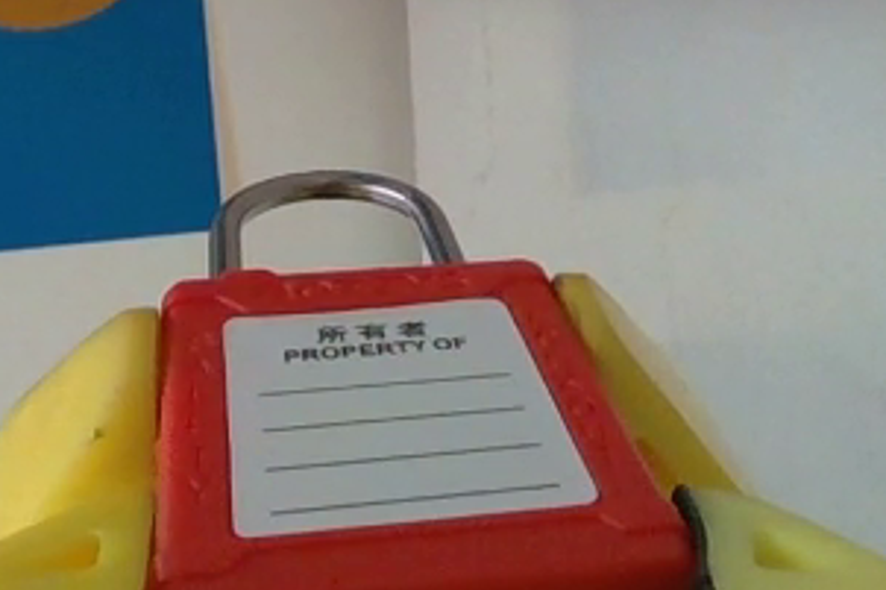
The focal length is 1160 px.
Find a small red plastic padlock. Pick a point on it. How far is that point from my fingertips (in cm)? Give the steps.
Where the fingertips would meet: at (430, 562), depth ≈ 9.4 cm
Small red plastic padlock: at (403, 465), depth ≈ 8.5 cm
Ahead = object depth − fingertip depth = 8.5 − 9.4 = -0.9 cm
Right of the fingertips ≈ -0.2 cm
Down from the fingertips ≈ -1.1 cm
Straight-line distance = √(ahead² + right² + down²) = √((-0.9)² + (-0.2)² + (-1.1)²) = 1.4 cm
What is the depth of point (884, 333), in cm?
23.7
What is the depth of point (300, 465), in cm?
8.5
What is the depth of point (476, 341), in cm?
10.0
